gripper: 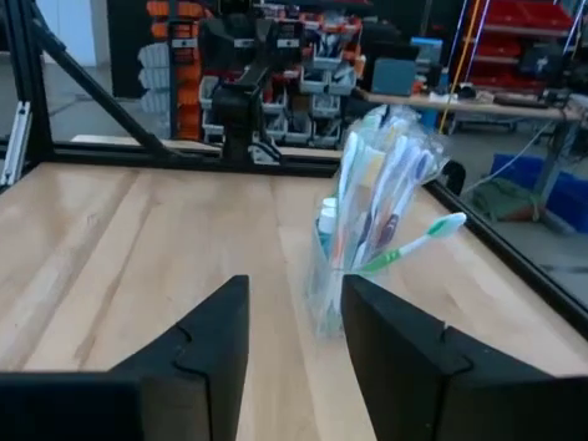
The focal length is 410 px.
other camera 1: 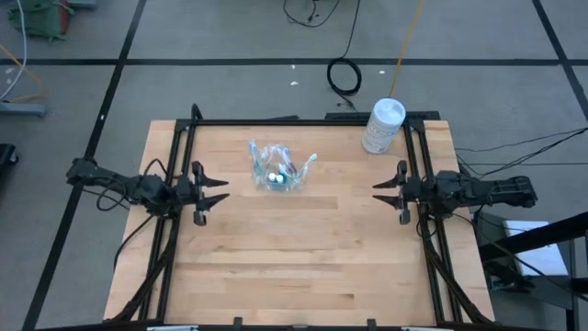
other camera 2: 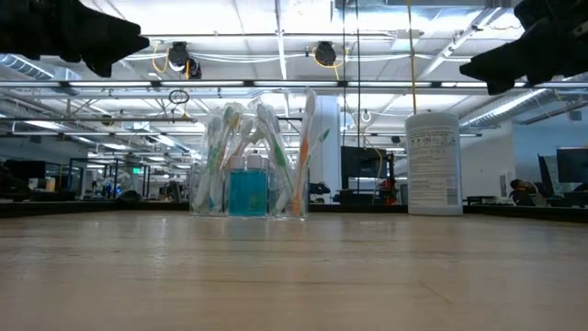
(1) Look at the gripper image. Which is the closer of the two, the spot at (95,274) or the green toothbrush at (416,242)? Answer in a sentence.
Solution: For the spot at (95,274) versus the green toothbrush at (416,242), closer to the camera is the green toothbrush at (416,242).
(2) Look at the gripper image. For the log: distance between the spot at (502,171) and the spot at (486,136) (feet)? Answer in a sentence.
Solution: The distance separating the spot at (502,171) and the spot at (486,136) is roughly 5.7 feet.
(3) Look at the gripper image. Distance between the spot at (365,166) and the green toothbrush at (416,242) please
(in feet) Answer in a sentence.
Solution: A straight line from the spot at (365,166) to the green toothbrush at (416,242) would be 0.3 feet long.
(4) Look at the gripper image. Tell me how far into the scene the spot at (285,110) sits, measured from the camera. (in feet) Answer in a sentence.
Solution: Measured from the camera, the spot at (285,110) is 7.7 feet away.
